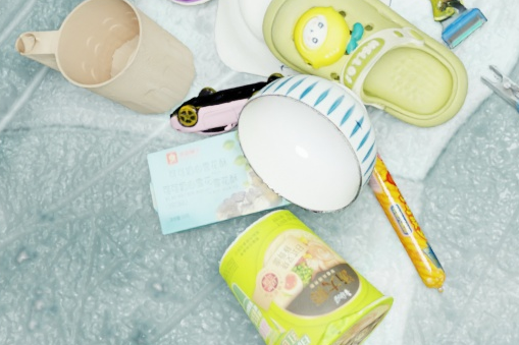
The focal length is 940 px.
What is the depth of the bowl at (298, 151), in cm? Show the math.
Endpoints: (239, 142), (374, 142)
Actual size ≈ 10.9 cm
Size in the image = 374 - 239 = 135 px
Depth = focal length × actual size / size in the image = 940 × 10.9 / 135 = 75.9 cm
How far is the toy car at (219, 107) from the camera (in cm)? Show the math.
Endpoints: (171, 126), (282, 74)
Actual size ≈ 11.0 cm
Size in the image = √((282 - 171)² + (126 - 74)²) = 123 px
Depth = focal length × actual size / size in the image = 940 × 11.0 / 123 = 84.1 cm
